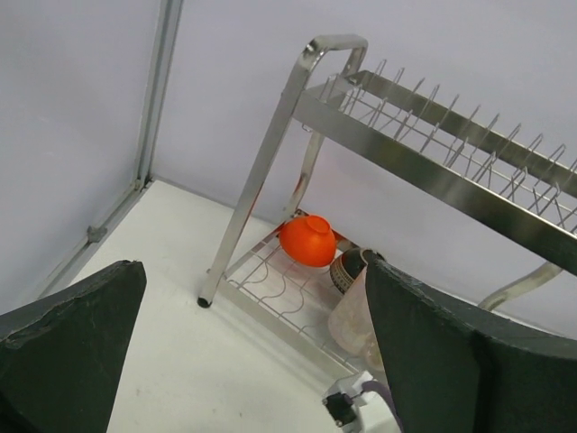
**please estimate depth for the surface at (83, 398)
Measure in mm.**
96 millimeters

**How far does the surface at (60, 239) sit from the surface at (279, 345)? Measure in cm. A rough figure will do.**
39 centimeters

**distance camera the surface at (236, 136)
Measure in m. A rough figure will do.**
0.79 meters

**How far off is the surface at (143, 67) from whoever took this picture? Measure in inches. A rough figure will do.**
27 inches

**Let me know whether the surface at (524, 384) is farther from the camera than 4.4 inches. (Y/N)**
N

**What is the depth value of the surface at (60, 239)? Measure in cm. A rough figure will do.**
60 centimeters

